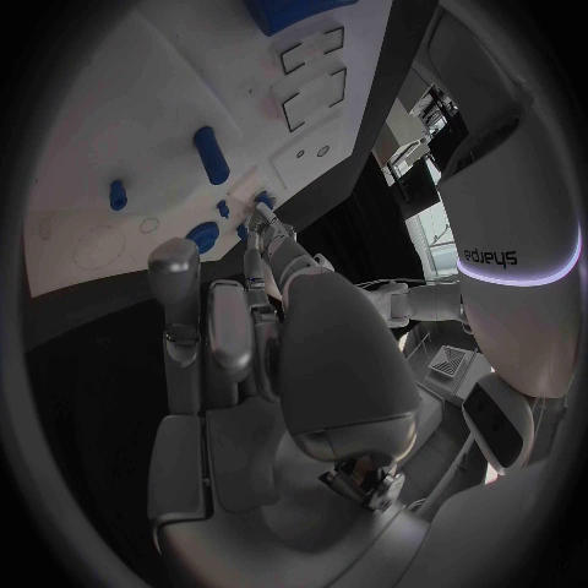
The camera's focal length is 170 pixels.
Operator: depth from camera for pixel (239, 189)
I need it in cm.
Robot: 19.8 cm
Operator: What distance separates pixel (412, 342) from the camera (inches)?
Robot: 107.2 in
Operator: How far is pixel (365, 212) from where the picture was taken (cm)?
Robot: 136.6 cm
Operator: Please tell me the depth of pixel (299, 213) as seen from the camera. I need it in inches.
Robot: 19.8 in
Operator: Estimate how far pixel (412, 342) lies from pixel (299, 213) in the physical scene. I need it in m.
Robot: 3.451 m
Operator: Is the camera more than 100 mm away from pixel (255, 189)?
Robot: yes
